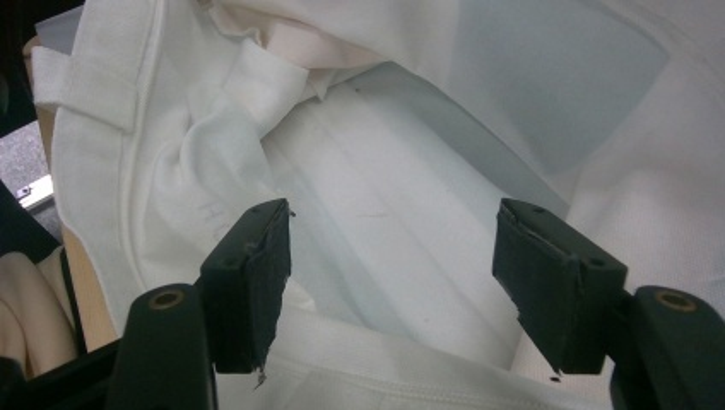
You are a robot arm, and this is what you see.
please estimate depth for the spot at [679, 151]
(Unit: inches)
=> About 6 in.
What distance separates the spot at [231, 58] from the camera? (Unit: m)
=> About 0.25 m.
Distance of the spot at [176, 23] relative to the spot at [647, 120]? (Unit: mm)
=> About 241 mm.
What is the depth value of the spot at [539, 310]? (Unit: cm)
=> About 8 cm.
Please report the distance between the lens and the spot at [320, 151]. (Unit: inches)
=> About 10 in.
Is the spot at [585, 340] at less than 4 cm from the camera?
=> No.
